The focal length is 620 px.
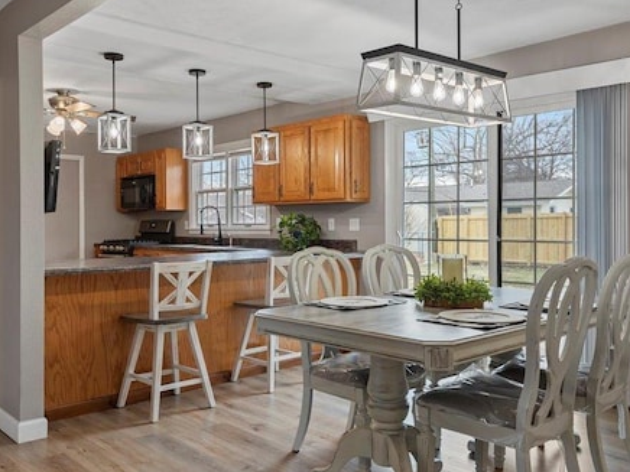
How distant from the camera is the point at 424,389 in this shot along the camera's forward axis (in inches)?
132

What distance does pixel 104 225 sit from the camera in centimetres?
808

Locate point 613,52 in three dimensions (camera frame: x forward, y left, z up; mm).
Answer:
(3870, -1814, 1118)

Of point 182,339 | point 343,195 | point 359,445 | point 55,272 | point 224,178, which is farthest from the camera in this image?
point 224,178

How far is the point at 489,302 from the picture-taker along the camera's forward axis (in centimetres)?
294

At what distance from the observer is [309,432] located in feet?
10.8

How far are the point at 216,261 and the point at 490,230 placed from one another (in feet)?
6.48

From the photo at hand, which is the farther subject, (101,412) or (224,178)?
(224,178)

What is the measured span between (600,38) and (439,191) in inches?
60.9

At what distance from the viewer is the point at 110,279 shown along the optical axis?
3735 mm

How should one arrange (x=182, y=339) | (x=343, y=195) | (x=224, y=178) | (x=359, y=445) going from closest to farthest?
(x=359, y=445), (x=182, y=339), (x=343, y=195), (x=224, y=178)

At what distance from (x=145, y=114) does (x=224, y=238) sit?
1.62 metres

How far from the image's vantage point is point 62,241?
7644 millimetres

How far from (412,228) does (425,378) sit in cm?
239

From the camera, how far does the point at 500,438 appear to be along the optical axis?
2.17 metres

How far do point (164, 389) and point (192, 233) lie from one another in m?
4.10

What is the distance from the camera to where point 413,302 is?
297 cm

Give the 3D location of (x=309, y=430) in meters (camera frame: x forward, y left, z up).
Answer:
(3.32, 0.03, -1.05)

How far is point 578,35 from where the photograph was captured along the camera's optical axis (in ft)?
13.2

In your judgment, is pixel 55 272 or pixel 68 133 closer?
pixel 55 272

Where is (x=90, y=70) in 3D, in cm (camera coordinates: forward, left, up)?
(475, 175, 129)

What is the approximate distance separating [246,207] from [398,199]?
219cm

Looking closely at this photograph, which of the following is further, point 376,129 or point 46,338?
point 376,129
